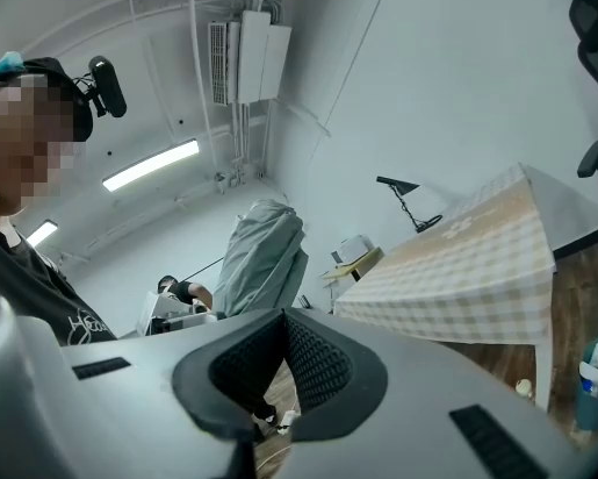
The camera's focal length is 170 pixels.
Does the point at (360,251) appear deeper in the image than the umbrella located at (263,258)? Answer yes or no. yes
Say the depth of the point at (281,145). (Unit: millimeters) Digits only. 2601
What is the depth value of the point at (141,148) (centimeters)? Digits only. 165.8
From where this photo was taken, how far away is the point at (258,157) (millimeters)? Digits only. 3058
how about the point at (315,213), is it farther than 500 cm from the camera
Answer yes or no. no
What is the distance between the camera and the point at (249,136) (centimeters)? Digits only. 240.0
